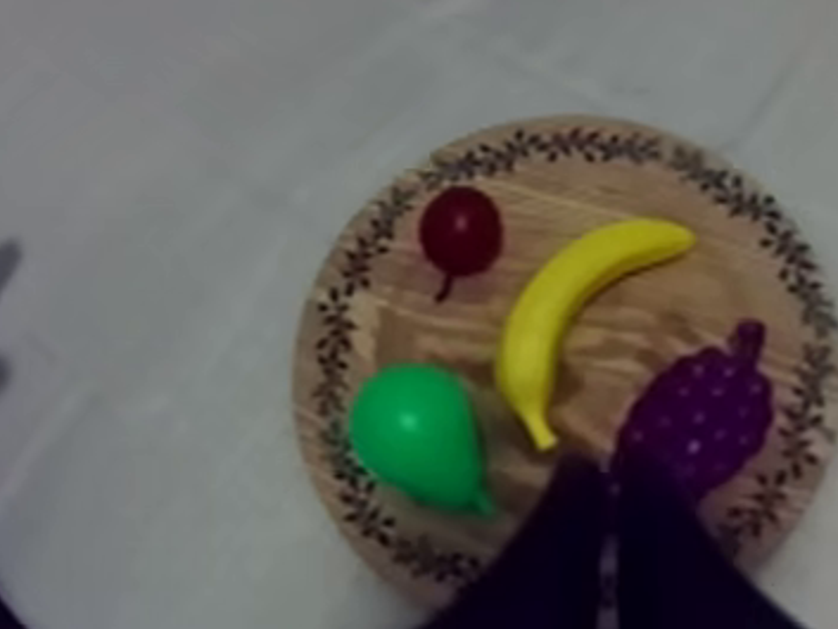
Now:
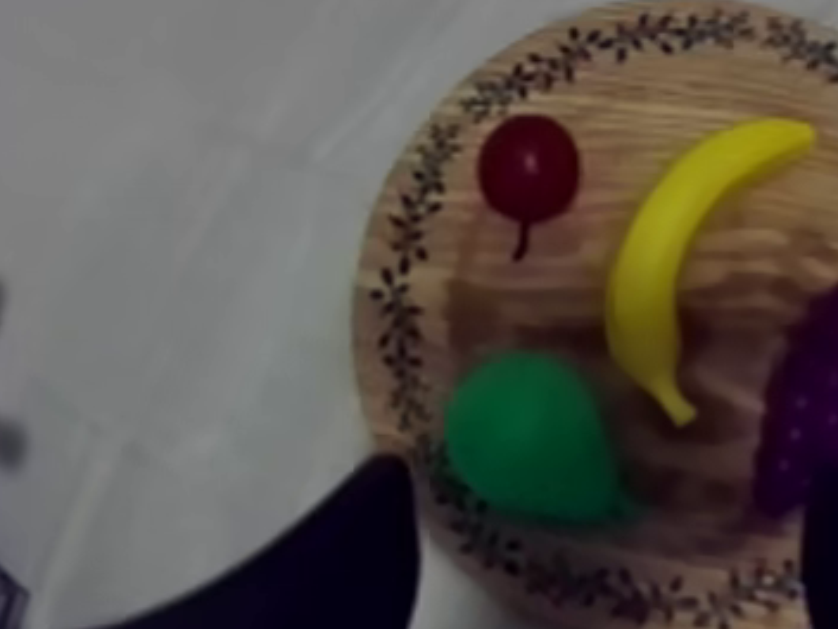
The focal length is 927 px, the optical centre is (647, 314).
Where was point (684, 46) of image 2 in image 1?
[604, 158]
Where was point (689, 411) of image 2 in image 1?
[550, 439]
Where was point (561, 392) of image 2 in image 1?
[447, 396]
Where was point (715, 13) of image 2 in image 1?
[634, 135]
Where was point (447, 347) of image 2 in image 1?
[370, 360]
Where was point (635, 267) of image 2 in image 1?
[524, 318]
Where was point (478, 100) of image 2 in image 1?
[433, 174]
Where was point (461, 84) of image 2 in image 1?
[423, 159]
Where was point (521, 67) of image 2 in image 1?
[472, 154]
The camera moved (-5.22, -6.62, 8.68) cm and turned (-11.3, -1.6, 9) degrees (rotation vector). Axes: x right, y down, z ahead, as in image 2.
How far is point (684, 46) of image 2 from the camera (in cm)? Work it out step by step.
Match in image 1: (604, 158)
Lens distortion: too large to triangulate
Estimated depth ≈ 44.0 cm
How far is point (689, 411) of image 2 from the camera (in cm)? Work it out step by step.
Match in image 1: (550, 439)
Lens distortion: small
Without the rotation = (550, 439) rotated by (11.3, 1.6, -9) degrees = (583, 267)
Parallax in y = 267 - 411 = -144 px
Pixels from centre = 267 - 314 = -47 px
Depth = (focal length · move down - pixels from centre · move ahead) / parallax = (927 · (-6.62) - (-47) · 8.68) / (-144) = (-6136.74 - (-407.96)) / (-144) = -5728.78 / (-144) = 39.8 cm
